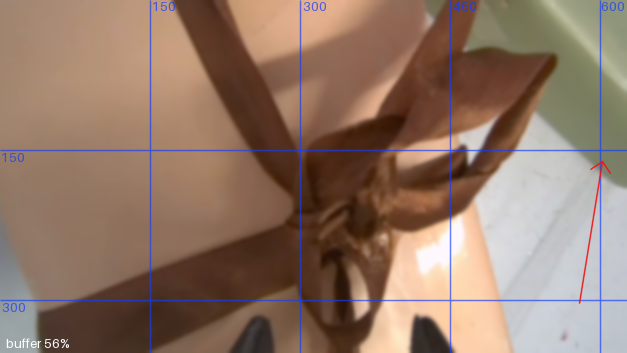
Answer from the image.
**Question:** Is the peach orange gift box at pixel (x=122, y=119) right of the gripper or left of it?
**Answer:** left

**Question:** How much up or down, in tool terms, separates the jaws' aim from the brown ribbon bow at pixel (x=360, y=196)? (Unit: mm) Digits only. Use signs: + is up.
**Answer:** 32

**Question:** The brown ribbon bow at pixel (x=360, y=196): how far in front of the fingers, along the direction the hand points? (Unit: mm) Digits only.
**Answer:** 12

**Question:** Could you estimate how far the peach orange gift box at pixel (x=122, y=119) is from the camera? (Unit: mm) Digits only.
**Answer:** 98

